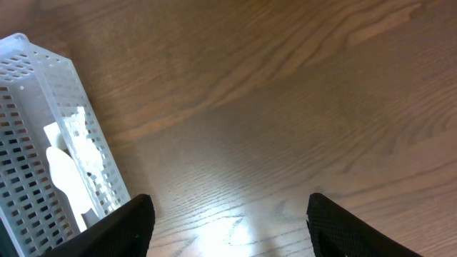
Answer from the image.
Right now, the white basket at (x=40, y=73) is 30.4 cm from the gripper tips.
